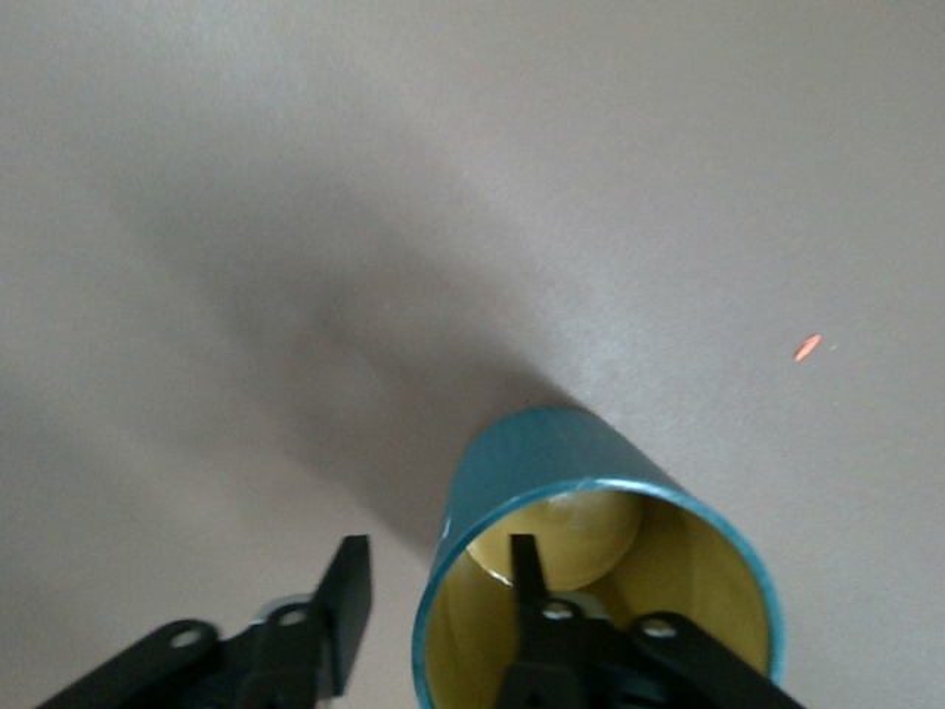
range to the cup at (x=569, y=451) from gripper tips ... 2.1 inches.
